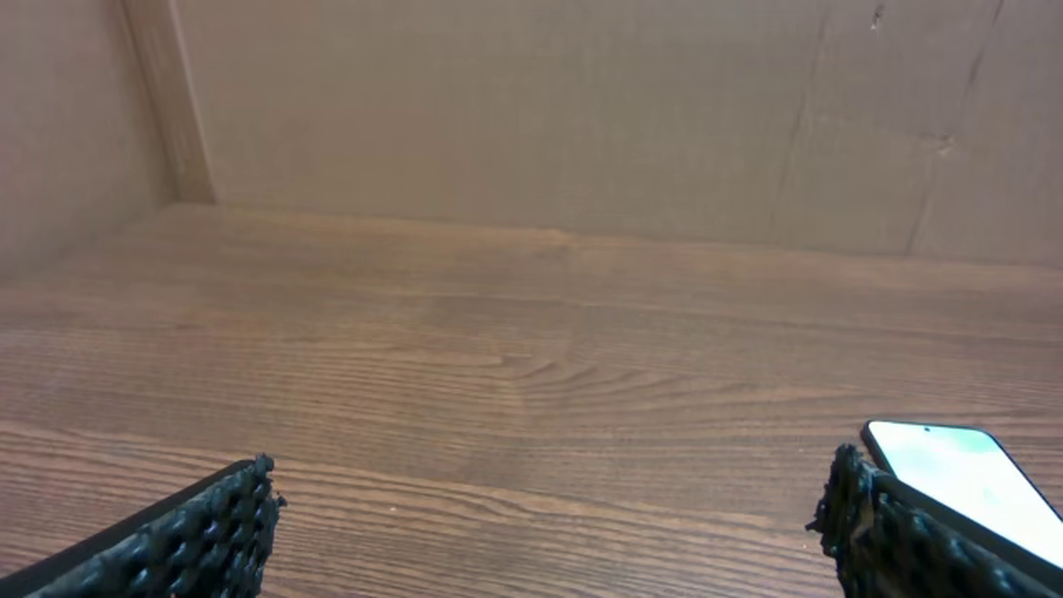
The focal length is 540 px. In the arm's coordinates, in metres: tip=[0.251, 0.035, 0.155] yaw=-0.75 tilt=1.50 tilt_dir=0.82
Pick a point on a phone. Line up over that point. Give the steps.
Phone: pixel (947, 459)
Going straight down, the gripper lands: below the image
Error right in the image ≈ 0.250 m
Error up in the image ≈ 0.162 m
Image right, in the arm's axes = (cos(yaw), sin(yaw)) = (cos(-0.75), sin(-0.75)) = (0.732, -0.682)
Image up, in the arm's axes = (-sin(yaw), cos(yaw)) = (0.682, 0.732)
Move = error right × image right + error up × image up = 0.250 × (0.732, -0.682) + 0.162 × (0.682, 0.732) = (0.293, -0.052) m
New position = tip + move = (0.251, 0.035) + (0.293, -0.052) = (0.544, -0.017) m
Length of the move = √(0.293² + (-0.052)²) = 0.298 m
Lined up to begin with (within 0.02 m)? 0.298 ≥ 0.02, so no
